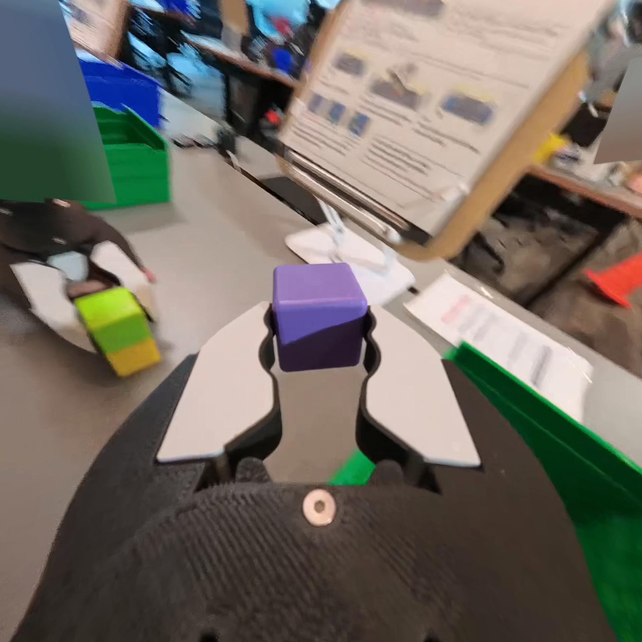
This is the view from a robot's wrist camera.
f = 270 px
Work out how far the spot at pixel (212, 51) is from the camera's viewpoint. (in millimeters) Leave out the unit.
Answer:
2189
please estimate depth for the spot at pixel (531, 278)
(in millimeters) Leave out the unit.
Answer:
2169
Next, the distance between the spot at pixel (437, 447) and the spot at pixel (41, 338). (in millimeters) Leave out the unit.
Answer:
410
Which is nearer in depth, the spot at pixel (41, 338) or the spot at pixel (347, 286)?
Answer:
spot at pixel (347, 286)
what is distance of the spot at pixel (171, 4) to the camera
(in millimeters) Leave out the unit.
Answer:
3058
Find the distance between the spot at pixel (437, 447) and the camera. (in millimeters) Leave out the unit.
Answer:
65
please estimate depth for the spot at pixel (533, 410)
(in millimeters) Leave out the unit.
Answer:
265
